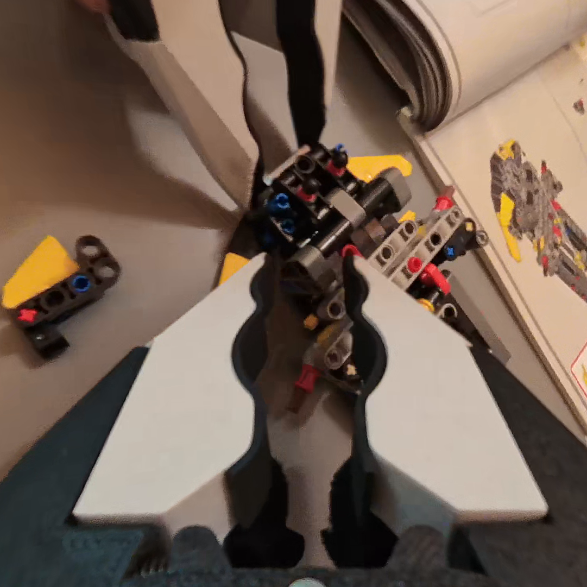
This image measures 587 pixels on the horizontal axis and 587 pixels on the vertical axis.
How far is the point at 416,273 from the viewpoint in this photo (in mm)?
158

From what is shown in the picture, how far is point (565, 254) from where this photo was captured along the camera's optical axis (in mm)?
242

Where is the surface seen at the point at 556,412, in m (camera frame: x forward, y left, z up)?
(0.223, -0.141, -0.064)

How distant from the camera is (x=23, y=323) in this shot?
0.126 meters

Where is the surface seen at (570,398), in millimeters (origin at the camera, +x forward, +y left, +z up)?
(226, -150, -57)

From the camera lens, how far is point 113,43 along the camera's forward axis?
16.3cm

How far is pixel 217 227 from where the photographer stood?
0.548 feet

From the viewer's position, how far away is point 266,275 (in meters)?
0.123

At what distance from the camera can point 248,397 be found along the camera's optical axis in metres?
0.082

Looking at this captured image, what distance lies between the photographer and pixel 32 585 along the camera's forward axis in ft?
0.184

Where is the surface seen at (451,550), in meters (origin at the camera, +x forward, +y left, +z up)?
(0.063, -0.024, -0.038)

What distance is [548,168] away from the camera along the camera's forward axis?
24.4 cm
